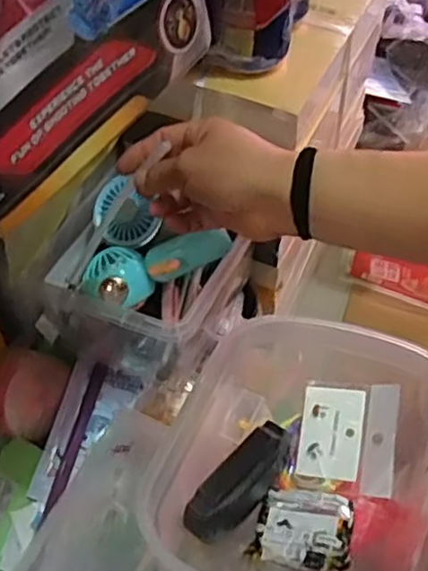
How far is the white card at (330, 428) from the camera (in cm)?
44.9
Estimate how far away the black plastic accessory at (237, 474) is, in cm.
42.2
